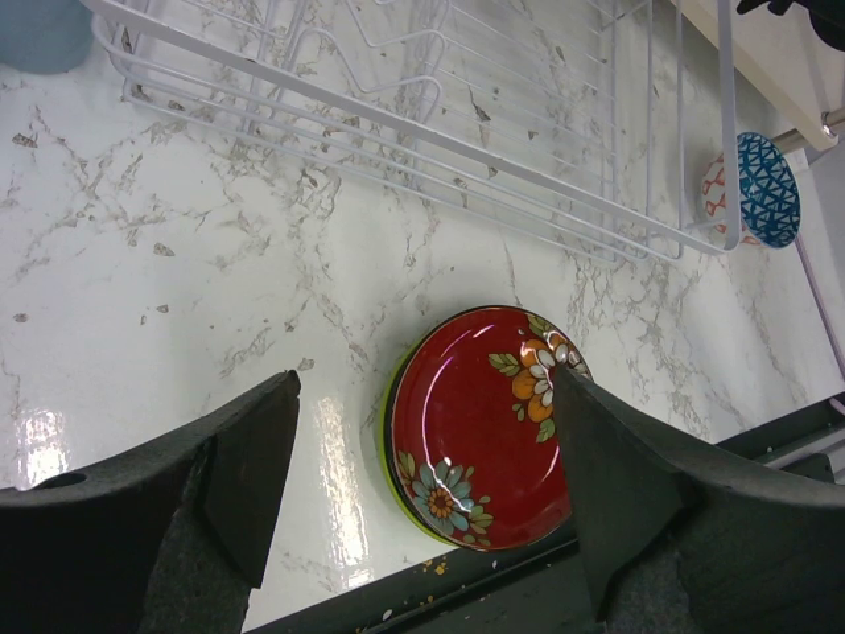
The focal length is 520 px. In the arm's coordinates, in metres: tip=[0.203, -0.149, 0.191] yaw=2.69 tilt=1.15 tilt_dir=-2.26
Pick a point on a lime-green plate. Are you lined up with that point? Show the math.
Lime-green plate: at (384, 453)
Going straight down, the gripper lands at: (285, 409)
Offset right in the image ≈ 0.056 m
Offset up in the image ≈ -0.027 m
Image right, in the arm's axes = (cos(yaw), sin(yaw)) = (cos(2.69), sin(2.69)) = (-0.900, 0.436)
Image up, in the arm's axes = (-sin(yaw), cos(yaw)) = (-0.436, -0.900)
Move = offset right × image right + offset up × image up = 0.056 × (-0.900, 0.436) + (-0.027) × (-0.436, -0.900) = (-0.039, 0.049) m
New position = tip + move = (0.203, -0.149) + (-0.039, 0.049) = (0.164, -0.100) m
Distance to move = √((-0.039)² + 0.049²) = 0.063 m
Lined up (within 0.02 m)? 0.063 ≥ 0.02, so no
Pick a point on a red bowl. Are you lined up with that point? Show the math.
Red bowl: at (482, 423)
Going straight down, the gripper lands at: (285, 409)
Offset right in the image ≈ 0.126 m
Offset up in the image ≈ -0.009 m
Image right, in the arm's axes = (cos(yaw), sin(yaw)) = (cos(2.69), sin(2.69)) = (-0.900, 0.436)
Image up, in the arm's axes = (-sin(yaw), cos(yaw)) = (-0.436, -0.900)
Move = offset right × image right + offset up × image up = 0.126 × (-0.900, 0.436) + (-0.009) × (-0.436, -0.900) = (-0.109, 0.063) m
New position = tip + move = (0.203, -0.149) + (-0.109, 0.063) = (0.094, -0.086) m
Distance to move = √((-0.109)² + 0.063²) = 0.126 m
Lined up (within 0.02 m)? 0.126 ≥ 0.02, so no
